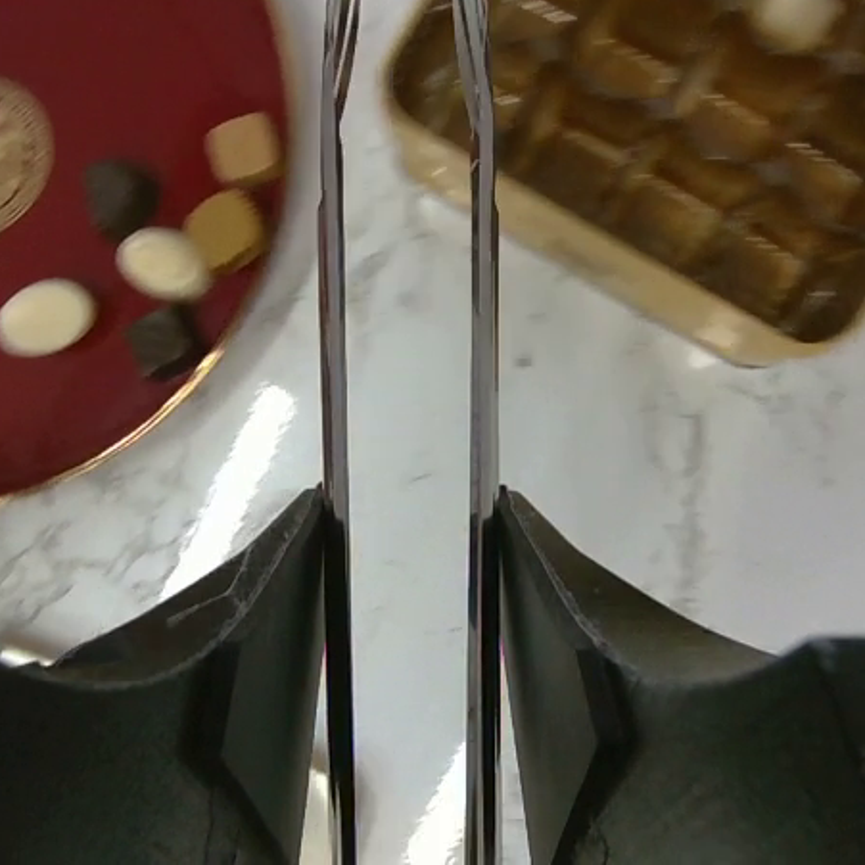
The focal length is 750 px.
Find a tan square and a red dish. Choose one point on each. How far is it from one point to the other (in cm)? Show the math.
Tan square: at (242, 146), depth ≈ 30.3 cm
Red dish: at (140, 45), depth ≈ 32.0 cm
Gap across the image ≈ 7.0 cm
Depth gap = 32.0 - 30.3 = 1.7 cm
Distance = √(gap across the image² + depth gap²) = √(7.0² + 1.7²) = 7.2 cm
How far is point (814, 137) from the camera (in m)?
0.28
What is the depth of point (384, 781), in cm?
30.1
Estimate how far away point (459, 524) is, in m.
0.30
